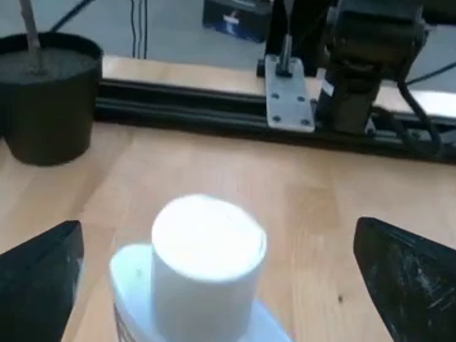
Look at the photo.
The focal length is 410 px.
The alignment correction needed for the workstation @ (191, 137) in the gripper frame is 2 mm to the right and 72 mm down.
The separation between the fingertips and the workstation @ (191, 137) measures 339 mm.
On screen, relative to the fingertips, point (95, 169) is higher.
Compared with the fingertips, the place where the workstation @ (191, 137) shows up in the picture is higher.
